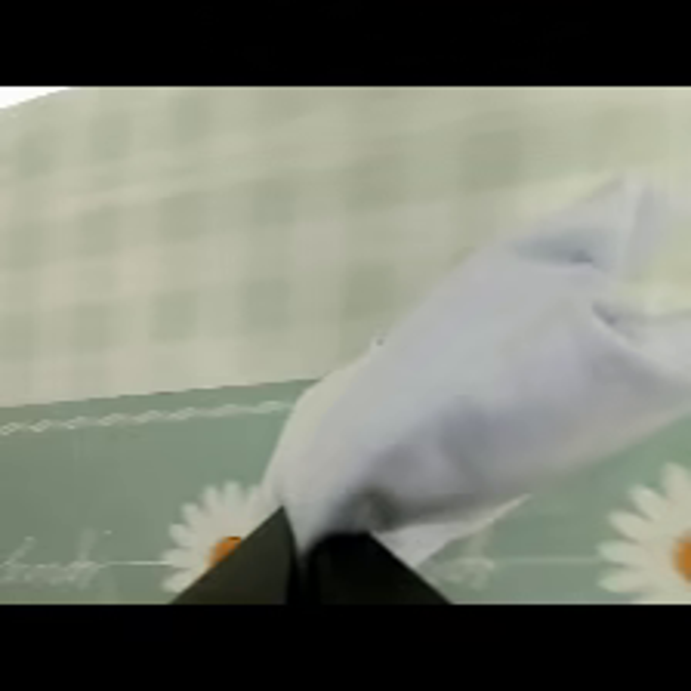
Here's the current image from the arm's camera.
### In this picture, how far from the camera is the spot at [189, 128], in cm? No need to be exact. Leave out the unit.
56

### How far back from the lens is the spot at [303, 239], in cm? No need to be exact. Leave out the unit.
51

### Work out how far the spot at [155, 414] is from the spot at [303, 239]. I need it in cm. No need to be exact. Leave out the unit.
18

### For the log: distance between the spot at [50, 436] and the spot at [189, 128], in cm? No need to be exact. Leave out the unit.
28

